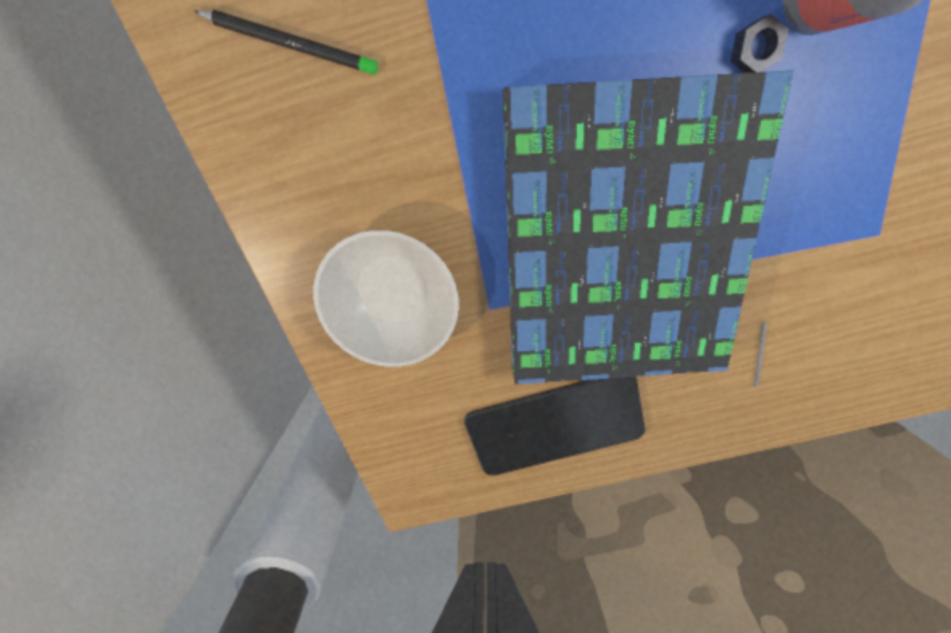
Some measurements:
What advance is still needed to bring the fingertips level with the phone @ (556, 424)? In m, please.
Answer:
Roughly 0.261 m
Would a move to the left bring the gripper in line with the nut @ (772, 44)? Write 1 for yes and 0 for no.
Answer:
0
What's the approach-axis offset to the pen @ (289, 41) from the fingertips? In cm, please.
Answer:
Roughly 25.8 cm
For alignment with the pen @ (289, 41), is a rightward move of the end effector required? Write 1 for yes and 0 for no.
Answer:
0
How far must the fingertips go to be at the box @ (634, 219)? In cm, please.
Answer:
Roughly 26.3 cm
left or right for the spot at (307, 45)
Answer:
Left
